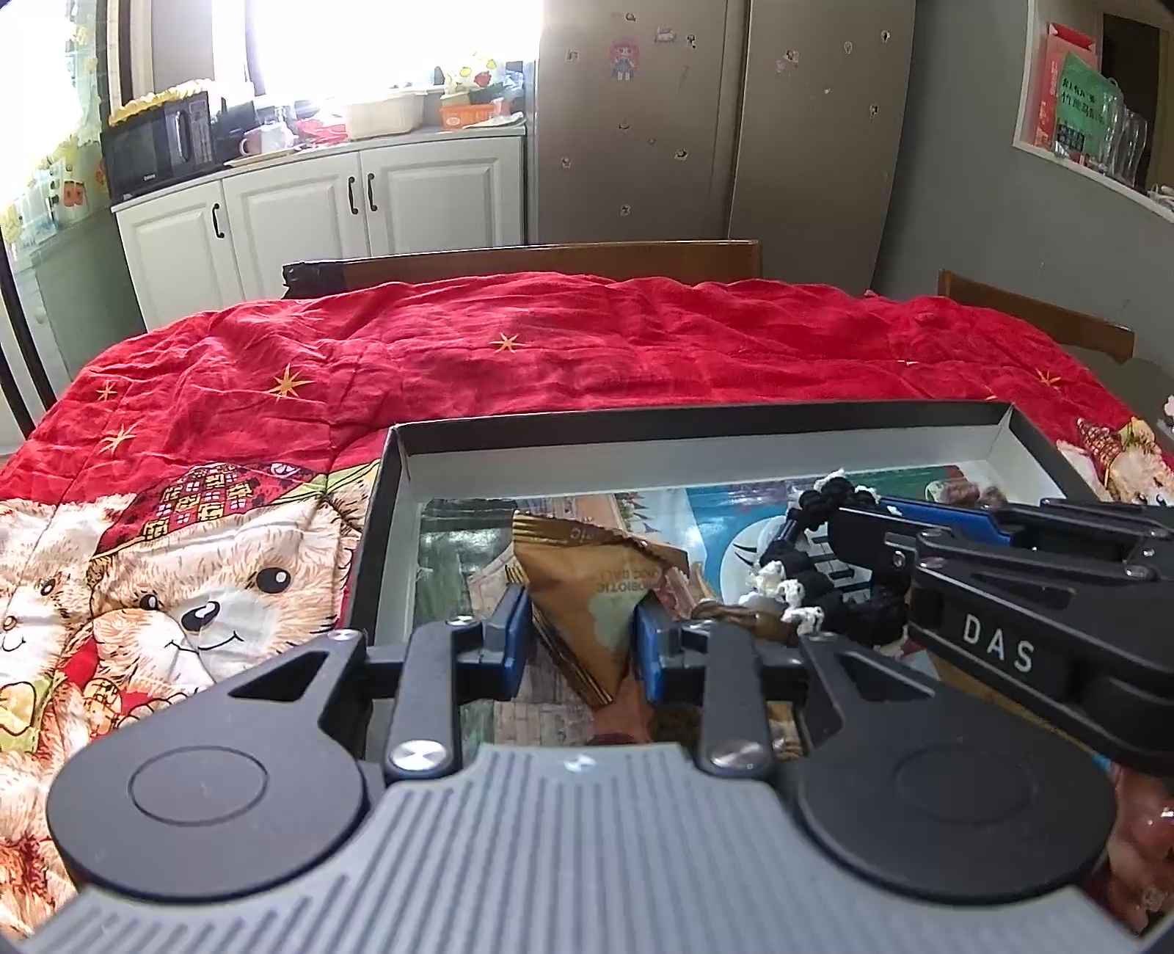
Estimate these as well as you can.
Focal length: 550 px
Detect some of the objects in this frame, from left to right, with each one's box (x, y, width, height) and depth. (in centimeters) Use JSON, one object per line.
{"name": "white cabinet", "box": [117, 181, 127, 148], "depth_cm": 125.9}
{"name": "white cabinet", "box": [223, 153, 146, 146], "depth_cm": 129.8}
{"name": "white mug", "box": [240, 121, 55, 35], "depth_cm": 121.9}
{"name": "wooden chair", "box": [283, 241, 479, 58], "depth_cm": 48.2}
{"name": "white cabinet", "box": [360, 137, 162, 118], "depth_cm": 135.4}
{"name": "gray refrigerator", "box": [528, 0, 387, 294], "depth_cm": 100.2}

